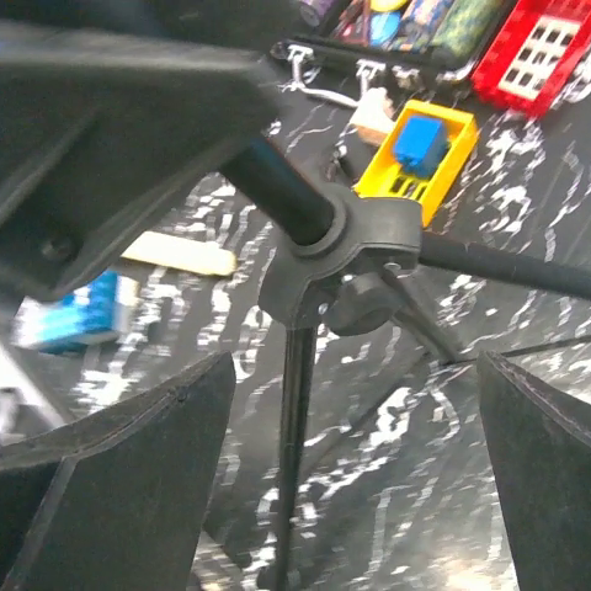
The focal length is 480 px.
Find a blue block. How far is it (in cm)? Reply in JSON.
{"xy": [422, 142], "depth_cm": 41.4}
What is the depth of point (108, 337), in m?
0.53
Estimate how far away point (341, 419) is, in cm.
40.0
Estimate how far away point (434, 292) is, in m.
0.40
